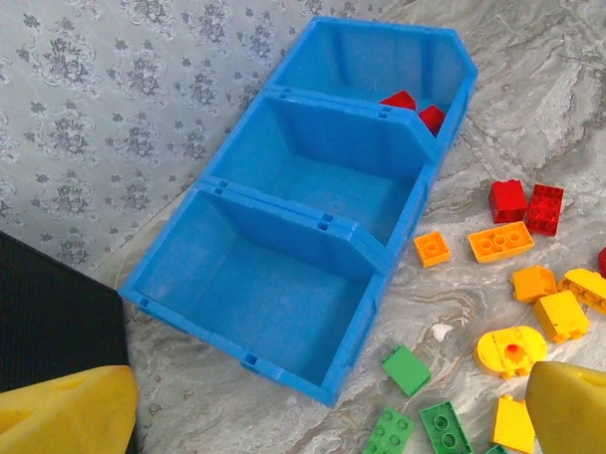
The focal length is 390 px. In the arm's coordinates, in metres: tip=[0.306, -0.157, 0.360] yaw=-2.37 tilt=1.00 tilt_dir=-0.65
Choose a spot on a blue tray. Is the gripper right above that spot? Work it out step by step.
Blue tray: pixel (273, 261)
Where the gripper would land: (409, 450)
Offset right in the image ≈ -0.150 m
Offset up in the image ≈ 0.219 m
Image right, in the arm's axes = (cos(yaw), sin(yaw)) = (cos(-2.37), sin(-2.37)) = (-0.717, -0.697)
Image up, in the arm's axes = (-sin(yaw), cos(yaw)) = (0.697, -0.717)
Move = offset right · image right + offset up · image up = -0.150 · (-0.717, -0.697) + 0.219 · (0.697, -0.717) = (0.260, -0.052) m
New position = tip + move = (0.306, -0.157) + (0.260, -0.052) = (0.566, -0.209) m
Length of the move = √(0.260² + (-0.052)²) = 0.265 m
Lined up (within 0.02 m)? 0.265 ≥ 0.02, so no
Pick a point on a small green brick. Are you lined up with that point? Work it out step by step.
Small green brick: pixel (402, 365)
Where the gripper would land: (409, 450)
Offset right in the image ≈ 0.002 m
Offset up in the image ≈ 0.074 m
Image right, in the arm's axes = (cos(yaw), sin(yaw)) = (cos(-2.37), sin(-2.37)) = (-0.717, -0.697)
Image up, in the arm's axes = (-sin(yaw), cos(yaw)) = (0.697, -0.717)
Move = offset right · image right + offset up · image up = 0.002 · (-0.717, -0.697) + 0.074 · (0.697, -0.717) = (0.050, -0.054) m
New position = tip + move = (0.306, -0.157) + (0.050, -0.054) = (0.356, -0.211) m
Length of the move = √(0.050² + (-0.054)²) = 0.074 m
Lined up (within 0.02 m)? 0.074 ≥ 0.02, so no
